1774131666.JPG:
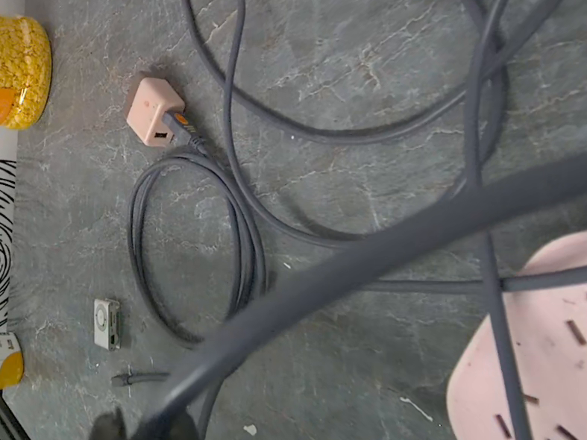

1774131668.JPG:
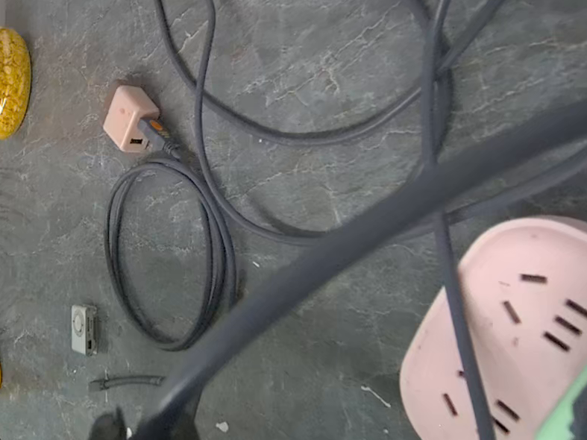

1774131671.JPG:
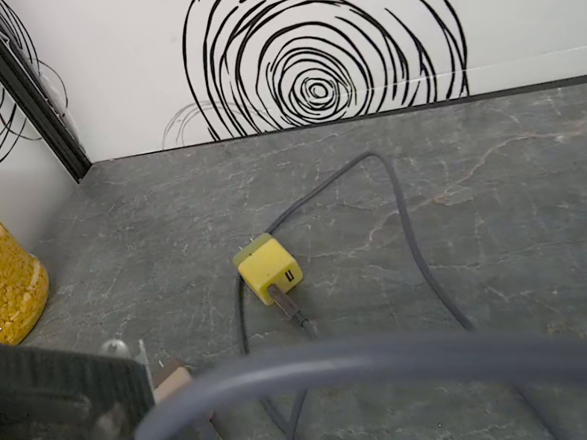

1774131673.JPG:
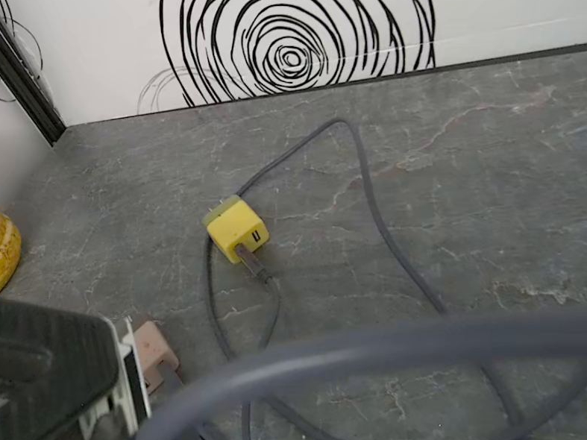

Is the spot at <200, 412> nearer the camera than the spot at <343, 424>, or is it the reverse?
the spot at <200, 412>
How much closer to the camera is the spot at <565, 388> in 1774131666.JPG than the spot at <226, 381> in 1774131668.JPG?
13.5 centimetres
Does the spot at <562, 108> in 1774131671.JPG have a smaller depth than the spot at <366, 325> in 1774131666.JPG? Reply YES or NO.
NO
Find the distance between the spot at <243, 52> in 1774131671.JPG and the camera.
60.0 centimetres
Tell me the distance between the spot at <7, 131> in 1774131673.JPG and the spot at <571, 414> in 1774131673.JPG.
73.2 centimetres
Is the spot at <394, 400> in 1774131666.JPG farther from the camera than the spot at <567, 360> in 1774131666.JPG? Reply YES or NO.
YES
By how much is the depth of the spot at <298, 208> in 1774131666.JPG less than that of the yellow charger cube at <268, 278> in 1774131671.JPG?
11.7 centimetres
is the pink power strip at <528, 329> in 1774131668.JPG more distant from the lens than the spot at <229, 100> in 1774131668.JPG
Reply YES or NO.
NO
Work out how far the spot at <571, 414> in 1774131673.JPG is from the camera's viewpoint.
31.6 centimetres
